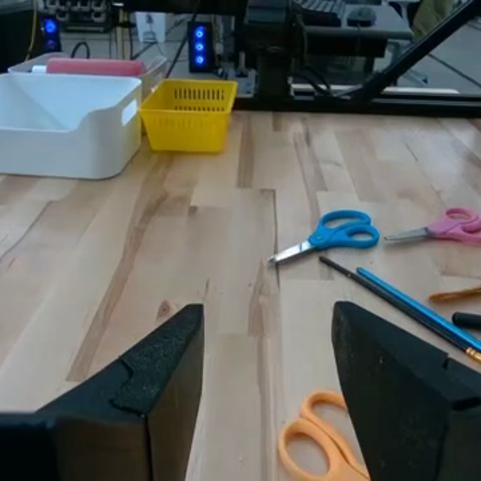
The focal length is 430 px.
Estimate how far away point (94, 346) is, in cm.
28.5
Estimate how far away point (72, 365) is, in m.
0.27
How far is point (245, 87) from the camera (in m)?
0.73
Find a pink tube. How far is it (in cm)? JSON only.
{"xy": [90, 66], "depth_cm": 60.0}
